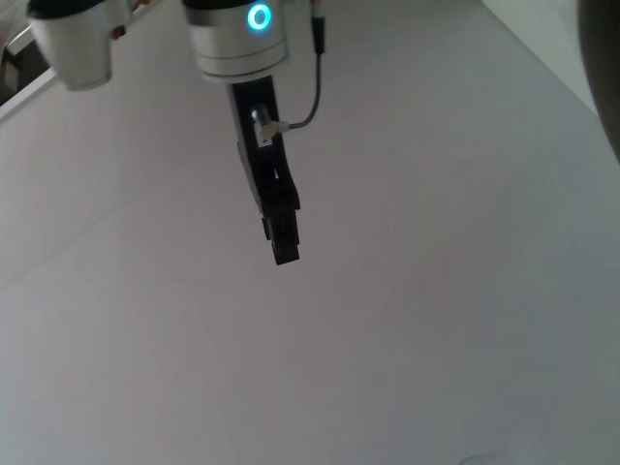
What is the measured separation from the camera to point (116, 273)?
51.1 cm

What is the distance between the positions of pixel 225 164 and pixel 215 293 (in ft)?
0.378

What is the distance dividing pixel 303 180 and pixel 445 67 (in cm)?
15.6

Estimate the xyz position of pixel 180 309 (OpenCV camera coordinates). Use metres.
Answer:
(-0.102, 0.062, 0.491)

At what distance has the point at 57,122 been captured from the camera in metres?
0.559

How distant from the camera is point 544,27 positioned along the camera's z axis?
463 mm

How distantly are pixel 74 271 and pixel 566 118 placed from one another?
0.431 metres

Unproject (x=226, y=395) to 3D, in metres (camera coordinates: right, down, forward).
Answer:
(-0.060, 0.124, 0.458)

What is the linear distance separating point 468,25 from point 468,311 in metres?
0.249

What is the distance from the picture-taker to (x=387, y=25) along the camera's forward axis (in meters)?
0.527

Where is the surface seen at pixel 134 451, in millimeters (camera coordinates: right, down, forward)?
(-130, 167, 457)

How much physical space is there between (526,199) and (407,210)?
0.301ft

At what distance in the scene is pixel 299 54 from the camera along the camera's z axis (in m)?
0.530

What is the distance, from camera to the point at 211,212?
511mm

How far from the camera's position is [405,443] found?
42.4 centimetres

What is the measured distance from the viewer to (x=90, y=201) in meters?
0.533

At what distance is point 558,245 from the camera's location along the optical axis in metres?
0.449

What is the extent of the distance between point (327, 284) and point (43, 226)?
265 mm
